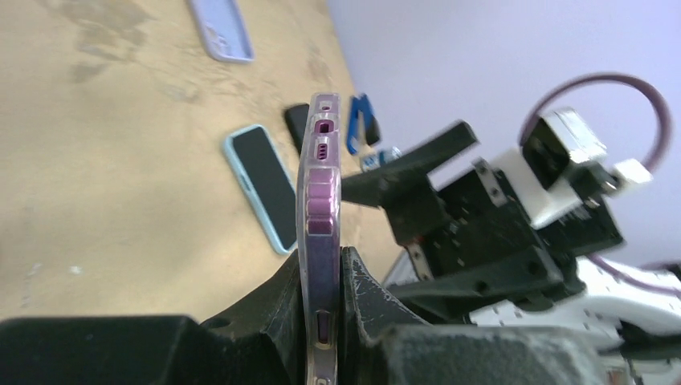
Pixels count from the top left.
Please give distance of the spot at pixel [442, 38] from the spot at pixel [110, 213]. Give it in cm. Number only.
66.4

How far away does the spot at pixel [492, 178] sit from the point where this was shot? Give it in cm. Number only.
25.3

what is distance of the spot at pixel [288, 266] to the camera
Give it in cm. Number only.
11.5

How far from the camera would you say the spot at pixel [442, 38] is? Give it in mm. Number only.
693

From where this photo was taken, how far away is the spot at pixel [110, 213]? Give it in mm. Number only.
255

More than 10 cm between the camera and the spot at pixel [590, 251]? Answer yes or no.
yes

